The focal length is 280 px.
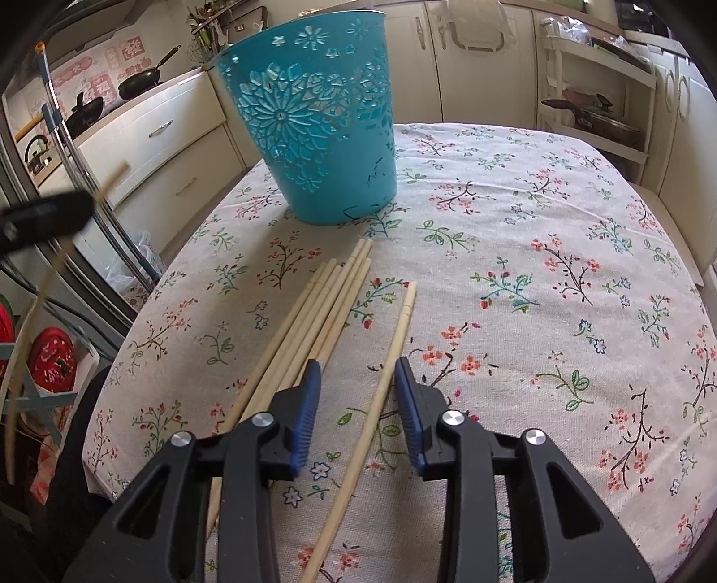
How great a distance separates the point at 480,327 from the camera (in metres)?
0.132

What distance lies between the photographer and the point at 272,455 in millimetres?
66

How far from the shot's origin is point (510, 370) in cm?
11.3

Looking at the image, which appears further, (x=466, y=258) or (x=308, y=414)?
(x=466, y=258)

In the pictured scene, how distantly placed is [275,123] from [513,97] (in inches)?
38.70

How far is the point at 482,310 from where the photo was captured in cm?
13.8

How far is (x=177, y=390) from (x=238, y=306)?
0.240 ft

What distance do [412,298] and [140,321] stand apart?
0.233 metres

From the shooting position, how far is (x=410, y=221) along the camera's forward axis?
0.645 feet

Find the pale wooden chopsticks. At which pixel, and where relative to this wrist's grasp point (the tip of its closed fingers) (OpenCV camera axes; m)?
(313, 314), offset (-0.027, -0.029, 0.029)

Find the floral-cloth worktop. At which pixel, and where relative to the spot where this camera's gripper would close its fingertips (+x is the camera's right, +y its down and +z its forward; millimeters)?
(559, 278), offset (123, -50, 8)

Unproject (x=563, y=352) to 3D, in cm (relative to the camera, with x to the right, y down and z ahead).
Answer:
(10.4, 2.6, 11.0)

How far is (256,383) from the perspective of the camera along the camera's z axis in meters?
0.138

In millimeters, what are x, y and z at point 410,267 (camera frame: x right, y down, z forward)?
(32, -21, 168)

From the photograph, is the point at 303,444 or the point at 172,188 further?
the point at 172,188

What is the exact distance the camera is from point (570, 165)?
21.1 centimetres

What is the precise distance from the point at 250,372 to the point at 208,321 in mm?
62

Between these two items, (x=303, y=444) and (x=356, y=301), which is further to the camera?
(x=356, y=301)

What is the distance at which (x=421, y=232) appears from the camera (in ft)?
0.611
